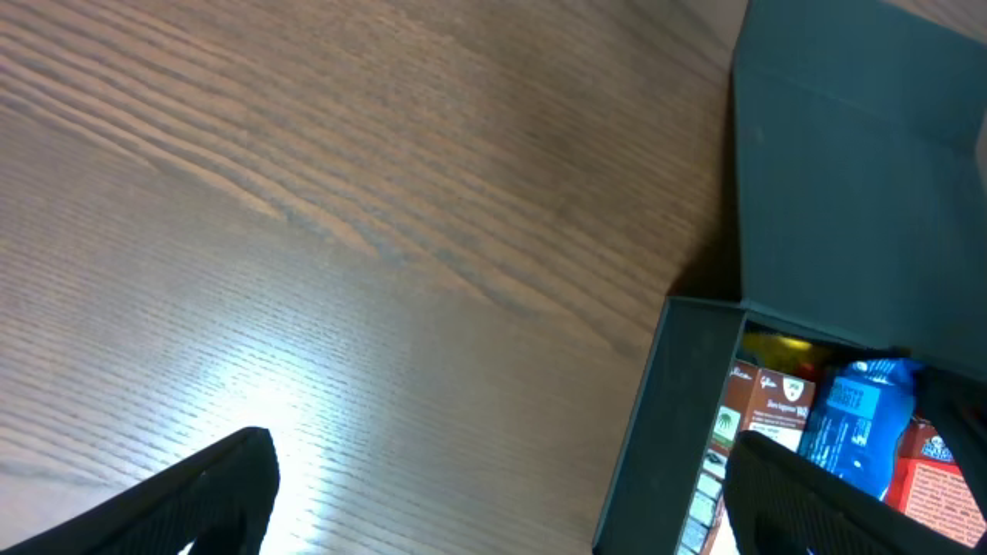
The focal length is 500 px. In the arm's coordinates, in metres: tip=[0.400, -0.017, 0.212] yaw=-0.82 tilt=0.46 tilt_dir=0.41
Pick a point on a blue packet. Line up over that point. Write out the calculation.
Blue packet: pixel (865, 407)
Where the gripper would land: (435, 323)
Offset right in the image ≈ 0.225 m
Offset up in the image ≈ -0.036 m
Image right, in the arm's axes = (cos(yaw), sin(yaw)) = (cos(-0.82), sin(-0.82)) = (0.682, -0.731)
Image up, in the arm's axes = (-sin(yaw), cos(yaw)) = (0.731, 0.682)
Move = offset right × image right + offset up × image up = 0.225 × (0.682, -0.731) + (-0.036) × (0.731, 0.682) = (0.127, -0.189) m
Goal = tip + move = (0.400, -0.017) + (0.127, -0.189) = (0.527, -0.206) m
Distance to move = √(0.127² + (-0.189)²) = 0.228 m
Already lined up (within 0.02 m)? 0.228 ≥ 0.02, so no
